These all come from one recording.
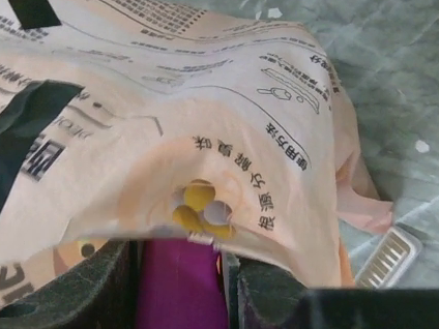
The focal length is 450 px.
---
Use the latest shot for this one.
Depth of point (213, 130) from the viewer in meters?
0.122
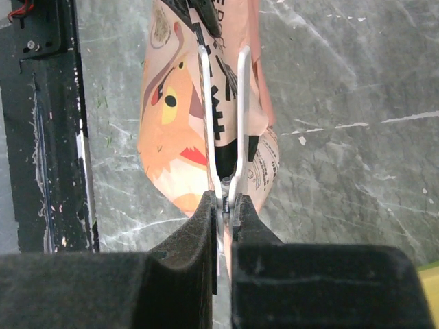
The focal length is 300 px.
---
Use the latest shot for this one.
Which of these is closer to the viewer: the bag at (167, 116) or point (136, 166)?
bag at (167, 116)
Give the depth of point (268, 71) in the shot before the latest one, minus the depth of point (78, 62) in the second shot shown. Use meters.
-0.225
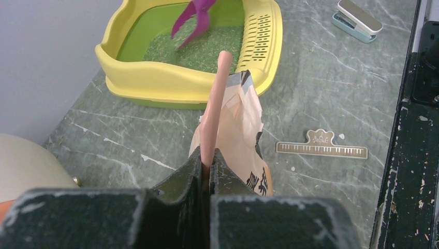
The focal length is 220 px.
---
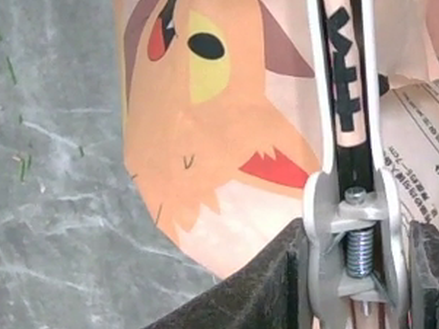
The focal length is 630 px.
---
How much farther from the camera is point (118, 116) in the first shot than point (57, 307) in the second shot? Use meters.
0.096
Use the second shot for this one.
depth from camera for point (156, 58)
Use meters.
0.246
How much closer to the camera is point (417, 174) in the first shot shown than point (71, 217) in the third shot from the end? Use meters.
0.135
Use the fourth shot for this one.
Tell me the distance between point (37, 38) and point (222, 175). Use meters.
0.187
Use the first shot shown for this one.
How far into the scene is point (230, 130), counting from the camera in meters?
0.124
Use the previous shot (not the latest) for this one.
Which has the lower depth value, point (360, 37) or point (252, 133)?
point (252, 133)
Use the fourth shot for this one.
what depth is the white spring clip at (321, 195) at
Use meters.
0.135
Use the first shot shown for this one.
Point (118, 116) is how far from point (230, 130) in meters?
0.032
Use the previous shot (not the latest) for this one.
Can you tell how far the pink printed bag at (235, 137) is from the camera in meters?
0.187
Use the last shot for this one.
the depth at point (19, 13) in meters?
0.347
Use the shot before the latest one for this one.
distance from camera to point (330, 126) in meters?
0.412
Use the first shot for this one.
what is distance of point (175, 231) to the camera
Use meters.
0.112
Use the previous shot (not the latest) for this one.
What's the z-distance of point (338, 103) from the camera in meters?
0.429
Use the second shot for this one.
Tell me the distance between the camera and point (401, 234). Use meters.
0.266
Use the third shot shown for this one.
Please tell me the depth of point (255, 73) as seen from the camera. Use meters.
0.379
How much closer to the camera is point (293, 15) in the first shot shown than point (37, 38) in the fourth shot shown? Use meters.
0.082
